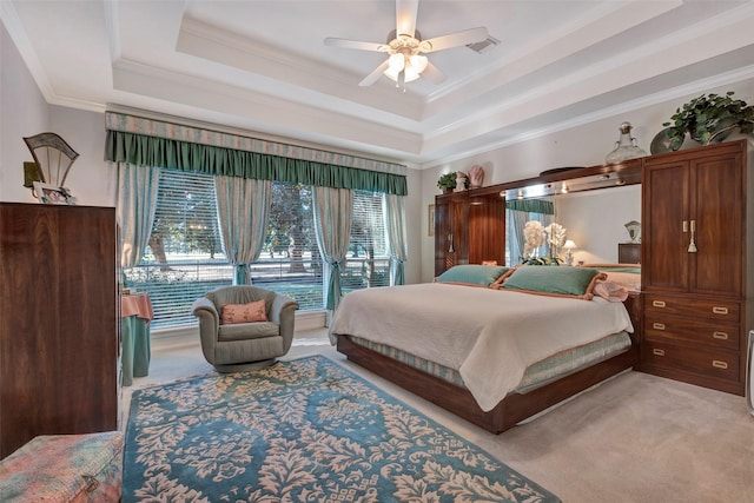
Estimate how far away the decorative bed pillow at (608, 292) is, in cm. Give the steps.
Edges: (595, 284), (627, 298)
Actual size ≈ 32.4 cm
Apparent size = √((627 - 595)² + (298 - 284)²) = 35 px
Focal length ≈ 350 px
Distance from the camera = focal length · actual size / apparent size = 350 · 32.4 / 35 = 324.0 cm
